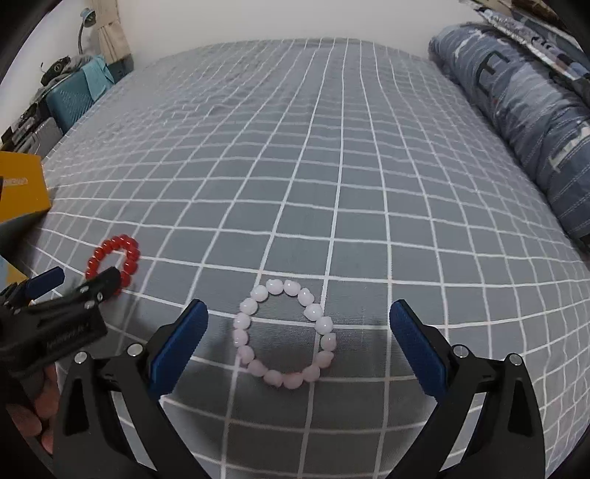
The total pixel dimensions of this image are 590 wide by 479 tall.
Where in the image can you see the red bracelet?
(127, 244)

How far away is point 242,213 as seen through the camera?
206 mm

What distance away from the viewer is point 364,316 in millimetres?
150

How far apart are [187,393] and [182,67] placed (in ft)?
3.086

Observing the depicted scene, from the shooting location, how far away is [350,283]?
165 mm

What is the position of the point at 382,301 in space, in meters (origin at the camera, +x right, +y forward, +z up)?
(0.059, 0.156, -0.045)

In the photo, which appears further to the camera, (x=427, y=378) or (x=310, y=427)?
(x=310, y=427)

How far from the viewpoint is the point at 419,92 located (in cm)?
45.0

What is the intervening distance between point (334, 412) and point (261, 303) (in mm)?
90

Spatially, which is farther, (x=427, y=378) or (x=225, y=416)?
(x=225, y=416)

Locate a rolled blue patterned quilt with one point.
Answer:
(523, 111)

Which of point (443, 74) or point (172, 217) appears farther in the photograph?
point (443, 74)

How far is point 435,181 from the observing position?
0.803ft

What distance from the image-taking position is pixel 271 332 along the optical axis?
143mm

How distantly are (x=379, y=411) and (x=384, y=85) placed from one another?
0.640 m

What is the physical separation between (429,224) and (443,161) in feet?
0.493

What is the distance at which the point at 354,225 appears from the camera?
0.199 m

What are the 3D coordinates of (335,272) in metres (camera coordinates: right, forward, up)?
(0.026, 0.170, -0.024)

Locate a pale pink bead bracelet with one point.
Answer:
(242, 324)

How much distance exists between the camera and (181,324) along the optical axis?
0.082 m
